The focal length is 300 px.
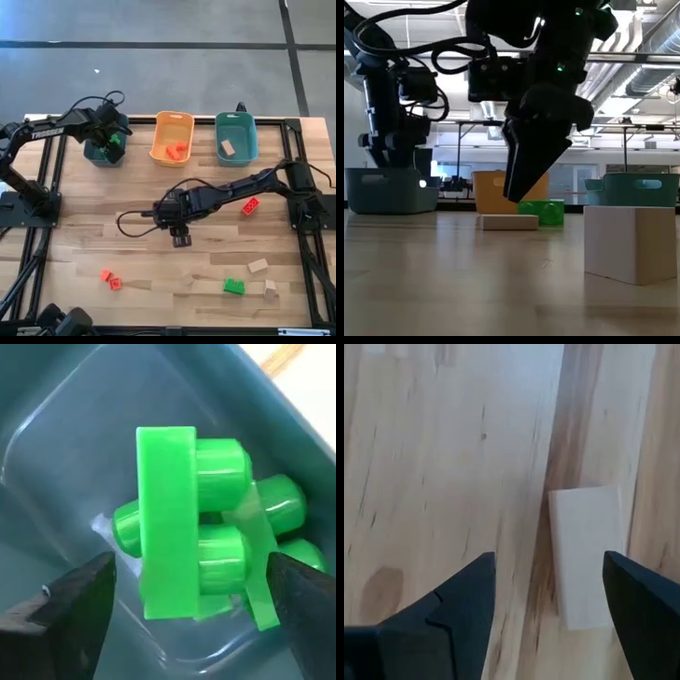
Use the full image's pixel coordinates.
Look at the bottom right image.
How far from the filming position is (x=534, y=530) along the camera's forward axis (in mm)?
143

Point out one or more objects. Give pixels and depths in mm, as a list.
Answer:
- flat tan block (586,554): 130 mm

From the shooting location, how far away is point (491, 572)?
9.4 cm

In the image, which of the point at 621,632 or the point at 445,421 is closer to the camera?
the point at 621,632

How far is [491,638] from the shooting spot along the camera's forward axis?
0.467 feet

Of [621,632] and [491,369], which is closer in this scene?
[621,632]

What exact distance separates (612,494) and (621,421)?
0.040 meters

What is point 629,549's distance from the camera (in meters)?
0.147

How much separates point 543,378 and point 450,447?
0.055m

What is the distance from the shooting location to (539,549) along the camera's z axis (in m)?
0.143

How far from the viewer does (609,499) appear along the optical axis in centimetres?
13.1

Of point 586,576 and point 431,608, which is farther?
point 586,576

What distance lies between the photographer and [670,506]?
14.8 centimetres

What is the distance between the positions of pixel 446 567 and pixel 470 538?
1.7 cm

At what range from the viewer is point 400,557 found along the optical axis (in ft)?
0.453

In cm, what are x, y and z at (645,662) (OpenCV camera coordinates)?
(3.4, 3.9, 7.5)

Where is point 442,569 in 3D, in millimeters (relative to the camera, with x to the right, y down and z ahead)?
(-32, 26, 140)

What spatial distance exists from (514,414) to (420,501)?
0.193ft
